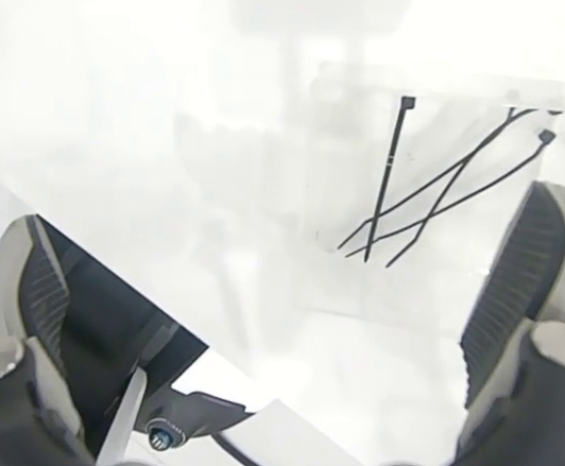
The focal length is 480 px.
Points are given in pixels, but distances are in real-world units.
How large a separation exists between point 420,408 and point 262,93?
0.181 m

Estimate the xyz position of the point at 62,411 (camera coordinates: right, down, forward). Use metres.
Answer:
(-0.038, 0.030, 0.084)

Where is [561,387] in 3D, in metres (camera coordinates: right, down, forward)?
(0.042, 0.022, 0.075)

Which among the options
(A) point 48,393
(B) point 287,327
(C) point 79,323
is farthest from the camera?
(C) point 79,323

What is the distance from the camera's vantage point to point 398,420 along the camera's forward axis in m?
0.268

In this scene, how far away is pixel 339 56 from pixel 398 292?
0.113 metres

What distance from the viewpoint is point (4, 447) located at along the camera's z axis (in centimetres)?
7.1

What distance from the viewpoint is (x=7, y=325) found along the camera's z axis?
0.091m

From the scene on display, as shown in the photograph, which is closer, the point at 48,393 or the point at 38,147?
the point at 48,393

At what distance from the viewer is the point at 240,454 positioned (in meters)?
1.342

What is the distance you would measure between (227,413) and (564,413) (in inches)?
30.23

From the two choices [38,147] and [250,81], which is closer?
[250,81]

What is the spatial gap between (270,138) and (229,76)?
0.032 metres

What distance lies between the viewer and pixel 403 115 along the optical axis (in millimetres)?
173

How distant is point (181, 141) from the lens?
0.712 feet

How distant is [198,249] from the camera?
244 millimetres

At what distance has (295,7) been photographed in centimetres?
17.8

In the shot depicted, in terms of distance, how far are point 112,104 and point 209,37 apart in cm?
6.0

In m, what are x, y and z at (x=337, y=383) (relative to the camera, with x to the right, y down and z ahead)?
(0.029, 0.079, 0.265)

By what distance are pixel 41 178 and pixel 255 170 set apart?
0.390 ft

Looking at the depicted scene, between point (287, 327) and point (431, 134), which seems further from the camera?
point (287, 327)

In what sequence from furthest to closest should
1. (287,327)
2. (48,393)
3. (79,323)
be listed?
(79,323), (287,327), (48,393)

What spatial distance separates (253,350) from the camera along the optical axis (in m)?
0.268
